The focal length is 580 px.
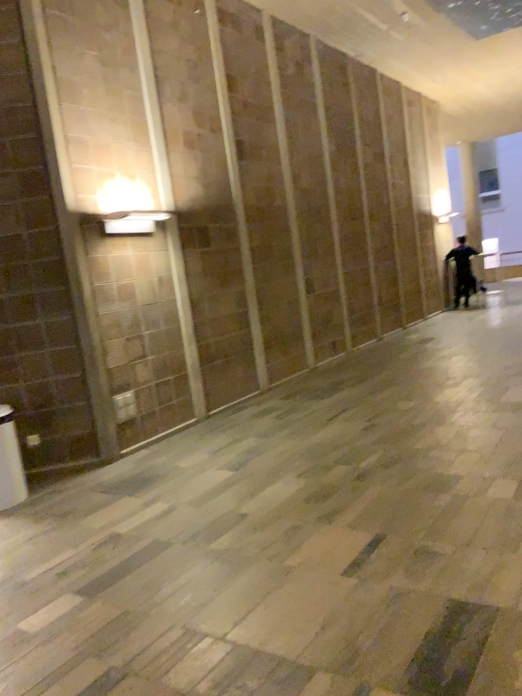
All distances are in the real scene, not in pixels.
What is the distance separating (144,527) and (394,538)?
1540 mm

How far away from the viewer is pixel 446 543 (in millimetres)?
2854

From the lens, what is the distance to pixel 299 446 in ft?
15.7

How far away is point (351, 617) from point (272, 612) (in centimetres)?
35

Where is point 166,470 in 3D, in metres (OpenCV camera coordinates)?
(-0.75, 1.04, 4.61)

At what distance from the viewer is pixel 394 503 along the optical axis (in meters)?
3.40

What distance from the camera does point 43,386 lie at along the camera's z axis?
480 centimetres

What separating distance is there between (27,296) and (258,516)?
2.68 meters

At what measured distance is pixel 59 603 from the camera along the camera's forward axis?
2818 mm

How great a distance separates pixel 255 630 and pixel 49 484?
2855 millimetres

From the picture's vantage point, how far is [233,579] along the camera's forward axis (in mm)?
2820

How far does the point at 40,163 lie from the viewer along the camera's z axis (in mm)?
4742

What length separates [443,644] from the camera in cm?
214

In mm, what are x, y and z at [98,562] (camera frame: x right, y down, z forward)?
(-895, 1230, 3193)

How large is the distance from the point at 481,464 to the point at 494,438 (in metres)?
0.56

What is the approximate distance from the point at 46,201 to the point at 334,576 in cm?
373

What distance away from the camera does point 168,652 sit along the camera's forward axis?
7.60 ft

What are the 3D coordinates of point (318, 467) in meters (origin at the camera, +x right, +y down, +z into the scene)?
(0.43, 0.93, 4.22)
